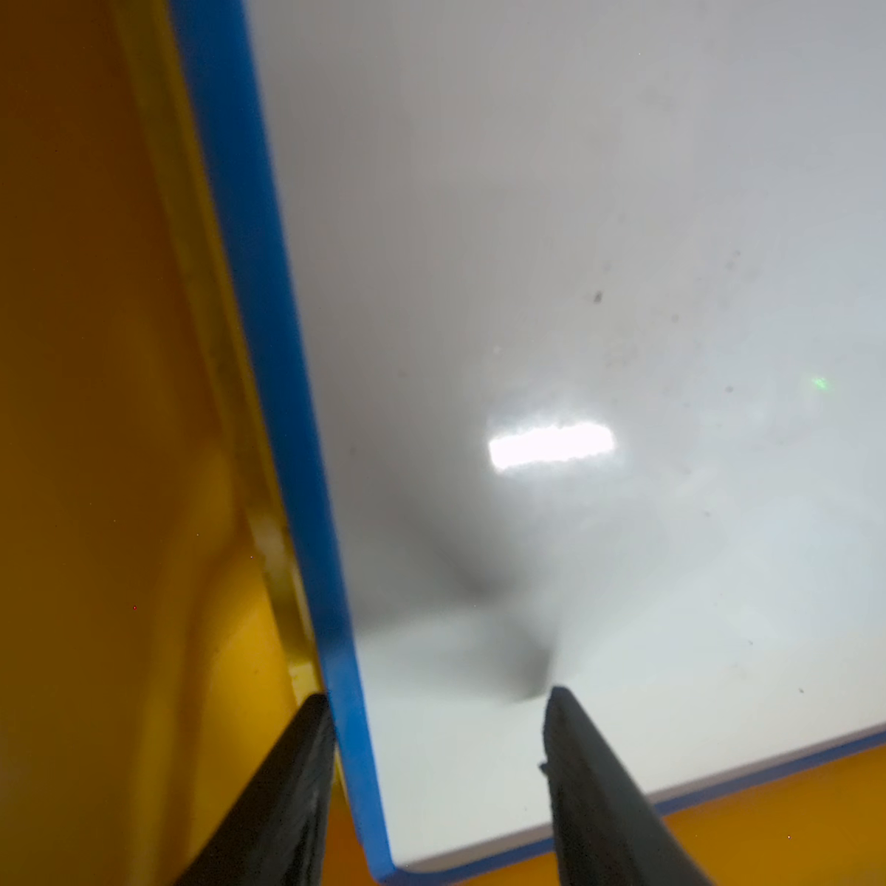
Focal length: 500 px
(1) Does pointing the jaws straight at the whiteboard seen at column 746, row 344 require an upward or a downward shift in the gripper camera image?
Solution: Up.
(2) Is the whiteboard seen at column 746, row 344 found on the right side of the jaws from the camera's view?
Solution: Yes.
